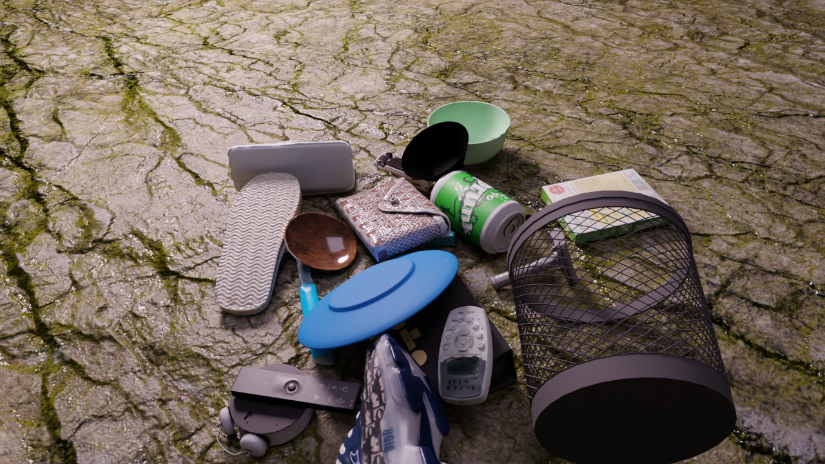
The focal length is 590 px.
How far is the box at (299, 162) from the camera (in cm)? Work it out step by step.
Opposite edges: (230, 170), (354, 167)
Physical size across the line of sight ≈ 21.7 cm
Size in pixels = sqrt((354 - 230)^2 + (170 - 167)^2) = 124 px
Depth = focal length * physical size / size in pixels = 590 * 21.7 / 124 = 103.2 cm
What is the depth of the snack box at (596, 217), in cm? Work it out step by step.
Opposite edges: (560, 224), (666, 202)
Physical size across the line of sight ≈ 17.6 cm
Size in pixels = sqrt((666 - 560)^2 + (224 - 202)^2) = 108 px
Depth = focal length * physical size / size in pixels = 590 * 17.6 / 108 = 96.1 cm
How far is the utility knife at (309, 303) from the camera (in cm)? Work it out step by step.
Opposite edges: (297, 260), (325, 365)
Physical size across the line of sight ≈ 15.4 cm
Size in pixels = sqrt((325 - 297)^2 + (365 - 260)^2) = 109 px
Depth = focal length * physical size / size in pixels = 590 * 15.4 / 109 = 83.4 cm
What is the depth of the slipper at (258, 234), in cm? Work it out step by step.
Opposite edges: (278, 172), (232, 314)
Physical size across the line of sight ≈ 23.0 cm
Size in pixels = sqrt((278 - 232)^2 + (314 - 172)^2) = 149 px
Depth = focal length * physical size / size in pixels = 590 * 23.0 / 149 = 91.1 cm
